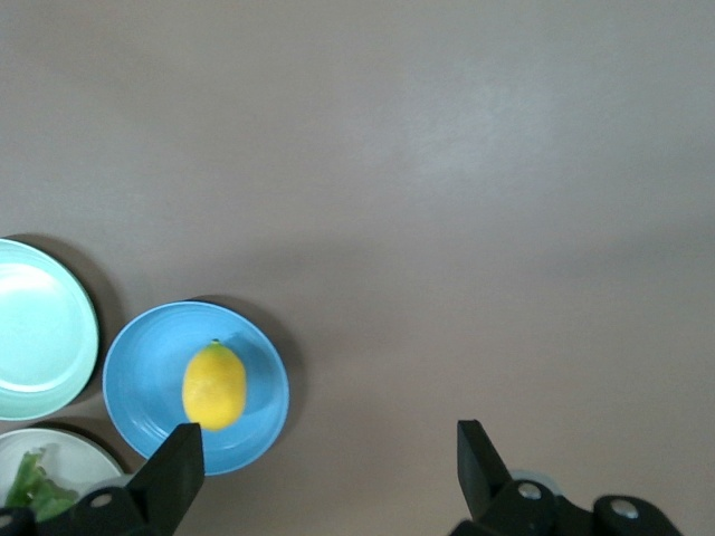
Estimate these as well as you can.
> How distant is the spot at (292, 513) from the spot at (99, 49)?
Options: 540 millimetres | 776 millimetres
540 millimetres
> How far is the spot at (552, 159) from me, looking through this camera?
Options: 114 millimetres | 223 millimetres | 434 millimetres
434 millimetres
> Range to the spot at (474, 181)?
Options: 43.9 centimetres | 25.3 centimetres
43.9 centimetres
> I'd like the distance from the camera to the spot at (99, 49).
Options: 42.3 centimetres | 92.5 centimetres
42.3 centimetres
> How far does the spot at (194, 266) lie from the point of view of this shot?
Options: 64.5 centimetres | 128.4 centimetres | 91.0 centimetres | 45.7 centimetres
45.7 centimetres
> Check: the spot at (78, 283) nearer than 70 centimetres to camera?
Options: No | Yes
Yes
